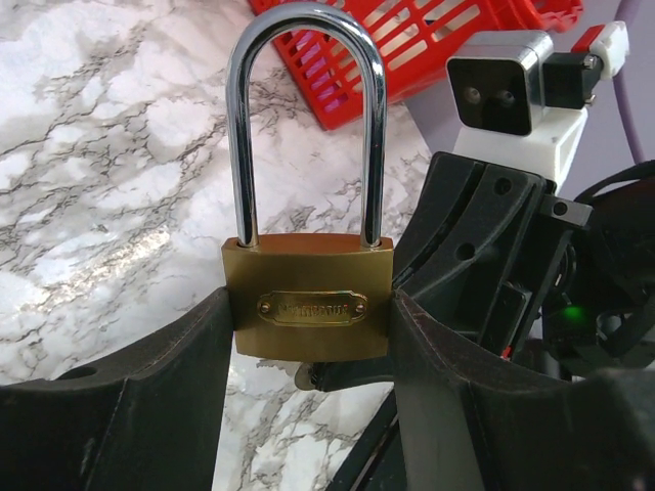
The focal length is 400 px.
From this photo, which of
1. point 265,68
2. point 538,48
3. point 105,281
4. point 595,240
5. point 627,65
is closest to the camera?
point 538,48

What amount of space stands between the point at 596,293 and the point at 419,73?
0.23 meters

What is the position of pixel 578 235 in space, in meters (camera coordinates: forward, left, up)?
(0.228, -0.143, 0.008)

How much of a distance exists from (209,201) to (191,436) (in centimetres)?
27.2

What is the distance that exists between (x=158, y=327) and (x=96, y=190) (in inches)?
4.23

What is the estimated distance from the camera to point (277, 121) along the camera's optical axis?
0.43 metres

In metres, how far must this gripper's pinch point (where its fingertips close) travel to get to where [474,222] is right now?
0.08

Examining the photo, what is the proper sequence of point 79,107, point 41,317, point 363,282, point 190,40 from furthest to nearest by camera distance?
point 190,40 → point 79,107 → point 41,317 → point 363,282

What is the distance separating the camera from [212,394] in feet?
0.37

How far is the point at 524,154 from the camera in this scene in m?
0.19

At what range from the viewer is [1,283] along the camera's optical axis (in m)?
0.23

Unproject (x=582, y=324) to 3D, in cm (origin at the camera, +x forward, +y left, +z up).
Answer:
(25.7, -16.4, -4.8)

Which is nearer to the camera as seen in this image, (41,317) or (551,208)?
(551,208)

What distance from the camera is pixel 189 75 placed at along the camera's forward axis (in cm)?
36.7

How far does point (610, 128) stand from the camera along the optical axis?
534 mm

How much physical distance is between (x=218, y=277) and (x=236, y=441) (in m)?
0.13

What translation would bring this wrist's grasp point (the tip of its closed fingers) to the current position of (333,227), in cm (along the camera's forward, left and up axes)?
(28.9, -0.9, 4.4)

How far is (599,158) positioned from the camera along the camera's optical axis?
21.88 inches

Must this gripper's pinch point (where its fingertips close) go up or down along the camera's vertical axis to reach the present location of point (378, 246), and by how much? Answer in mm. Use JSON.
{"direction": "up", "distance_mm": 20}

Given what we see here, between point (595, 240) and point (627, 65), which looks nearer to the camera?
point (595, 240)

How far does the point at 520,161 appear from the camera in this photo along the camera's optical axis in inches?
7.61

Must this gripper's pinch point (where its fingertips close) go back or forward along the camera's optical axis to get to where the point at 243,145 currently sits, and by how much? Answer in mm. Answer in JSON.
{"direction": "back", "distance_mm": 30}

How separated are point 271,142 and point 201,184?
10.1 cm

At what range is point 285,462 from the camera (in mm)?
322

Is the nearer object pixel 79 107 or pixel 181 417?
pixel 181 417

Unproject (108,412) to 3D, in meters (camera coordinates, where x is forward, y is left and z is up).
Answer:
(0.061, 0.034, -0.025)

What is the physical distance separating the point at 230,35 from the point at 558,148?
361 millimetres
